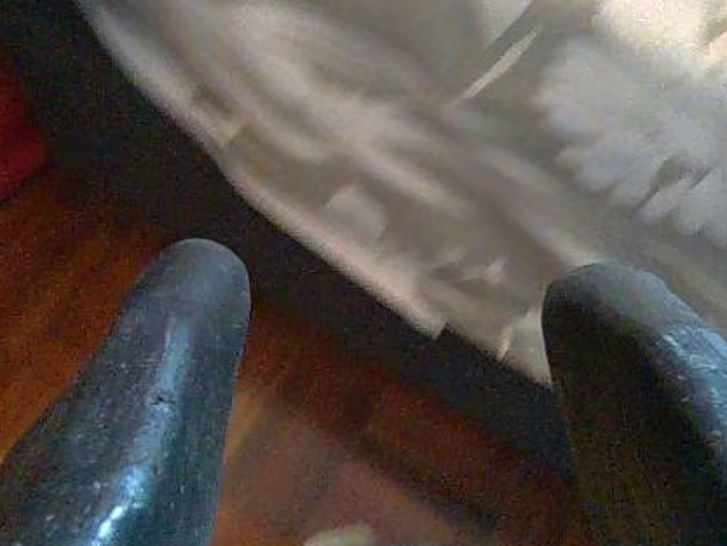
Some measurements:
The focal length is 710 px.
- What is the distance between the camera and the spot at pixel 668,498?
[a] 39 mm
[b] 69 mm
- b
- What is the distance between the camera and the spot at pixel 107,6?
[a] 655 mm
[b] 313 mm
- b
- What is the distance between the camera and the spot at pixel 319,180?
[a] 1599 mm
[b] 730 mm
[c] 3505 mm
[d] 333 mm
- d
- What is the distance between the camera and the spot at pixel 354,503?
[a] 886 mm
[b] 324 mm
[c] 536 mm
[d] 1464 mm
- c
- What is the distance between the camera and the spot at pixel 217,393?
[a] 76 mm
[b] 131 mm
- a
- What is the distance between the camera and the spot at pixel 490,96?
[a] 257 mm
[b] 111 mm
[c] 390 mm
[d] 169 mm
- a
